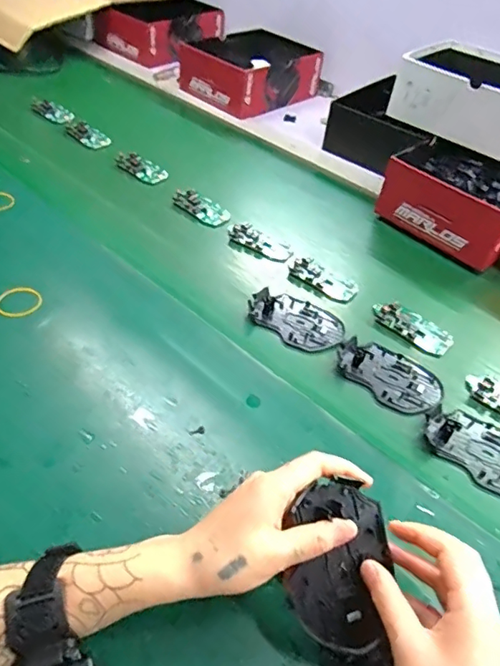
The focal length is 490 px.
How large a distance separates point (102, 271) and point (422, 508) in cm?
44.0

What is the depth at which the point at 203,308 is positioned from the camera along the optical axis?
0.591 m

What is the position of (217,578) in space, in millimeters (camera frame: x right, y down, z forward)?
(-21, 160, 321)

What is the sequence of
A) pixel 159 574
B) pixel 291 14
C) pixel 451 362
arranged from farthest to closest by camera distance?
1. pixel 291 14
2. pixel 451 362
3. pixel 159 574

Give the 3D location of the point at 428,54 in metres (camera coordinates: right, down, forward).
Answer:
(0.298, -0.465, 0.823)

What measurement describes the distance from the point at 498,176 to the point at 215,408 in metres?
0.564

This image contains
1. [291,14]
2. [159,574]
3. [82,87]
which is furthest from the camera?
[291,14]

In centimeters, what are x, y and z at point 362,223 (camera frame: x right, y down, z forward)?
(17.1, -16.6, 74.7)

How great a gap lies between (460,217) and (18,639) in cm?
65.7

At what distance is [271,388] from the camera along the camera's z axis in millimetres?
518

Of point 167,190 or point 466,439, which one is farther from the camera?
point 167,190

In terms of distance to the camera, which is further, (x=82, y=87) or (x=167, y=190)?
(x=82, y=87)

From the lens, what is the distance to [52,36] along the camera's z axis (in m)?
1.147

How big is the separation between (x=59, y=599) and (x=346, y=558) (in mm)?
193

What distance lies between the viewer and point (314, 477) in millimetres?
345

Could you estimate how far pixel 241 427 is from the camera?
18.93 inches

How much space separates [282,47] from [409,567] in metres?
1.092

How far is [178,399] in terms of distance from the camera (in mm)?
499

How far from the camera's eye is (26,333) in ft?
1.797

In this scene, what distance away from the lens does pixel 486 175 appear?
0.744 metres

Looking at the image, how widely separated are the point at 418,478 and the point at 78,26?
1.221 m

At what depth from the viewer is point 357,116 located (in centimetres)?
85.4

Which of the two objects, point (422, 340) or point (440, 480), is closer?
point (440, 480)
